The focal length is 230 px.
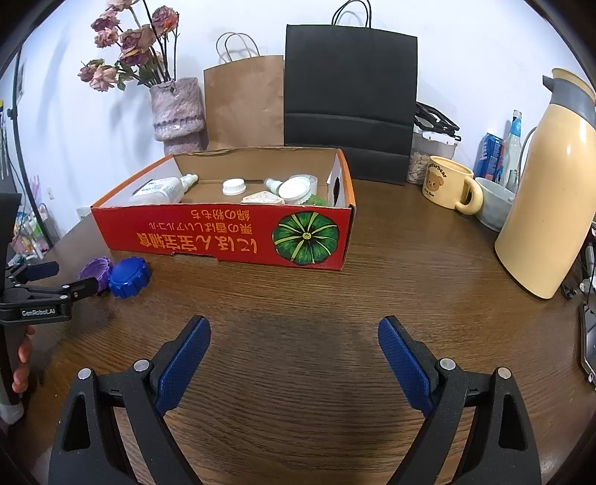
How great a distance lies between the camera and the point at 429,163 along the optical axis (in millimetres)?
350

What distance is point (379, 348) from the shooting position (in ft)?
0.505

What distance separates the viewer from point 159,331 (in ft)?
0.531

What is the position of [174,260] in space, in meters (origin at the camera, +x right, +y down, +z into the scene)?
(-0.135, 0.009, 0.234)

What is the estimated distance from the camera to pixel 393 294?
197 mm

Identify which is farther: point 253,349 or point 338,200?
point 338,200

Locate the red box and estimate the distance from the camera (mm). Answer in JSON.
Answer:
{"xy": [224, 235], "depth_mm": 208}

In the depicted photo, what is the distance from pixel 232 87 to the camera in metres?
0.395

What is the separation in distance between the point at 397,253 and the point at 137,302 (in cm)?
28.4

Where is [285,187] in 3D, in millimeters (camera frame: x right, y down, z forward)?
(-11, -83, 281)

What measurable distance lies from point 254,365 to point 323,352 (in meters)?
0.050

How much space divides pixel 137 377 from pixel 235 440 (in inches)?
3.42

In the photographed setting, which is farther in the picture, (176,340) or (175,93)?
(175,93)

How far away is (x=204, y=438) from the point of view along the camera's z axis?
0.328 feet

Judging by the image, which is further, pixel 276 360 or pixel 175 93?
pixel 175 93

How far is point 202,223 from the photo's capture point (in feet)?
0.659

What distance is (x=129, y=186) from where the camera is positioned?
0.904ft

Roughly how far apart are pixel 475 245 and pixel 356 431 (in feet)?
0.982

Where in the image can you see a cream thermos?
(548, 194)

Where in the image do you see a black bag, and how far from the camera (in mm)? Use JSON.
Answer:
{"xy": [350, 97], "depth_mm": 339}

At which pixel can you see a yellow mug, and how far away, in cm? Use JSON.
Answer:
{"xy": [447, 185], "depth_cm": 32.2}

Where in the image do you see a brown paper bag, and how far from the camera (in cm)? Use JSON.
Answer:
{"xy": [244, 101], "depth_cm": 40.7}
